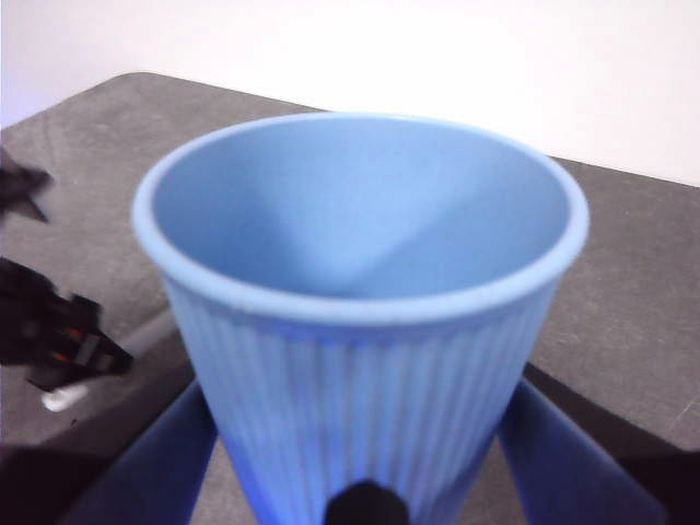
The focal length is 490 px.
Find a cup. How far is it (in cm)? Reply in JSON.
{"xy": [361, 265], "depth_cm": 13.3}
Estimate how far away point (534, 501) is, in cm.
10.5
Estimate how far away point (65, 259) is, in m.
0.557
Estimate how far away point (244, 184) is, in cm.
11.0
